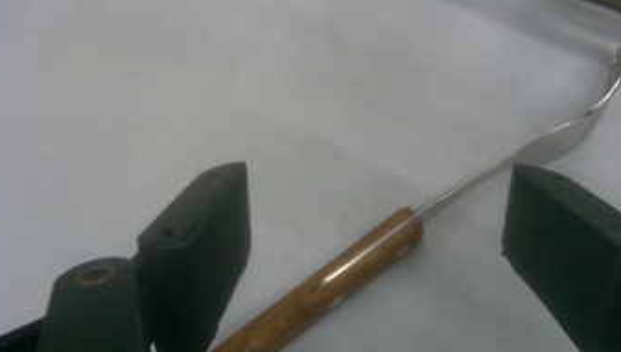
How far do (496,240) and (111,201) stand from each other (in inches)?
5.75

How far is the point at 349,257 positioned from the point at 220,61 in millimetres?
101

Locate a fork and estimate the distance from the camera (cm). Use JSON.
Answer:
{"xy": [356, 262], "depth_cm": 12.8}

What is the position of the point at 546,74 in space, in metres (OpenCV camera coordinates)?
(0.093, -0.040, 0.150)

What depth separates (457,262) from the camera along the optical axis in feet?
0.449

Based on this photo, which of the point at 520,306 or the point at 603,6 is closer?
the point at 520,306

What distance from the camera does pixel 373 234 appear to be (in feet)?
0.426

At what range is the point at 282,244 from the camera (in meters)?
0.148

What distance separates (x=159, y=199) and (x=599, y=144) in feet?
0.550

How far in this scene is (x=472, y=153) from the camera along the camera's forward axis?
0.479ft

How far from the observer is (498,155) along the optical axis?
14.4cm

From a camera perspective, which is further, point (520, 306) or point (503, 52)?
point (503, 52)

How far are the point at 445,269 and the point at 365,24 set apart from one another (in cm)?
10.5

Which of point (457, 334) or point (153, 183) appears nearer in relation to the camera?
point (457, 334)

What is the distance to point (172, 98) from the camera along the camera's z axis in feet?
0.566

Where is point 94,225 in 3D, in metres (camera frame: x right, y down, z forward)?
(-0.083, 0.019, 0.162)

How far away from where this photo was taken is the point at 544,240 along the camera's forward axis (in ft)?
0.263

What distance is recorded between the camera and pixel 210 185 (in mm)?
88
